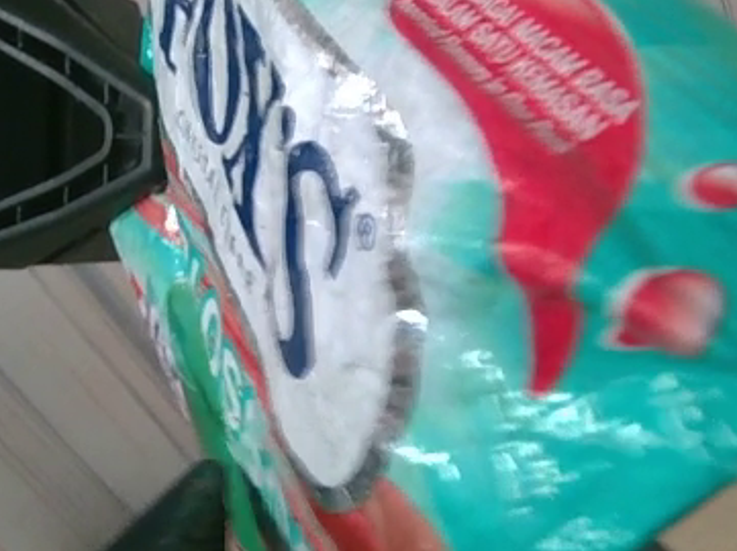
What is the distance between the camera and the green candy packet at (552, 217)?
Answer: 2.3 inches
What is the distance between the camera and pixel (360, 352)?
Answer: 2.9 inches
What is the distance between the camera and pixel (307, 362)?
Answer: 3.3 inches
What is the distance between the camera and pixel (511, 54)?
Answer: 2.5 inches
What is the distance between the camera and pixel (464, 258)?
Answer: 2.5 inches
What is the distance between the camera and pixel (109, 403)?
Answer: 29.5 inches
